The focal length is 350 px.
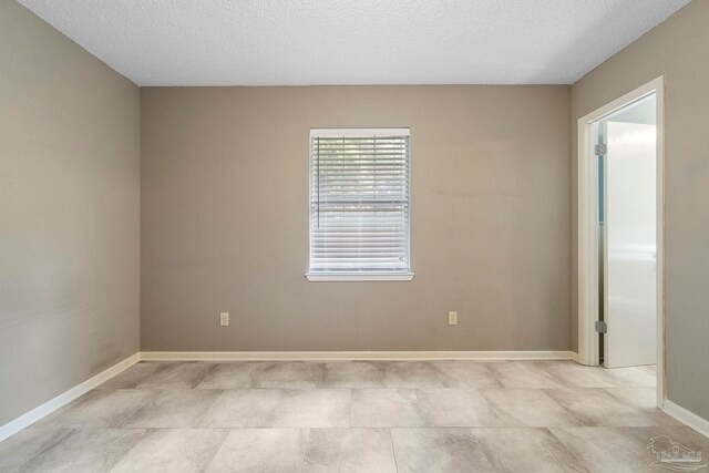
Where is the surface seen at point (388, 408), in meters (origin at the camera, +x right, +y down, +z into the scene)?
(0.23, 1.15, 2.34)

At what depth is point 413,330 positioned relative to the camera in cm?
328

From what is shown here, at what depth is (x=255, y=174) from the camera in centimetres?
327

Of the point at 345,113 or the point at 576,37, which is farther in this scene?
the point at 345,113

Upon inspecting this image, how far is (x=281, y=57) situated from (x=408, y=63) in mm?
1017

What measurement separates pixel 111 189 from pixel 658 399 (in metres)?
4.36

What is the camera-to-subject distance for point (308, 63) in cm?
286

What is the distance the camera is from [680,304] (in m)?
2.18

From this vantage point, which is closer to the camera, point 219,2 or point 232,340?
point 219,2

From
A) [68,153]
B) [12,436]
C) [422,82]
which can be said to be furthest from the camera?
[422,82]

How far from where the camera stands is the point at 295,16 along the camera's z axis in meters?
2.25

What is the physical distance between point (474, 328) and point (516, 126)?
6.32 ft

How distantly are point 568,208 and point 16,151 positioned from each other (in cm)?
421

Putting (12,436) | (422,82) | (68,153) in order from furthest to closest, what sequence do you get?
(422,82)
(68,153)
(12,436)

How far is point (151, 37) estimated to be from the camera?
2.48m

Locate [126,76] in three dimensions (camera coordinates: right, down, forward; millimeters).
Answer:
(-2015, -1412, 3096)

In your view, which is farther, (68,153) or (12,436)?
(68,153)

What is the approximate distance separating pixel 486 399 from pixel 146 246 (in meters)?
3.18

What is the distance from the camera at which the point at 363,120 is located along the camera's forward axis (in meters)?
3.27

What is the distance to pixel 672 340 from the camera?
7.32 ft

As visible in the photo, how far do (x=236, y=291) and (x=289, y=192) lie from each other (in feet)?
3.48

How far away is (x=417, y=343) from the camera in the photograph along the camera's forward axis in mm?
3270

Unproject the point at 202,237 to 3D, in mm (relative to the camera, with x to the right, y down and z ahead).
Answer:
(-1426, 10, 3275)
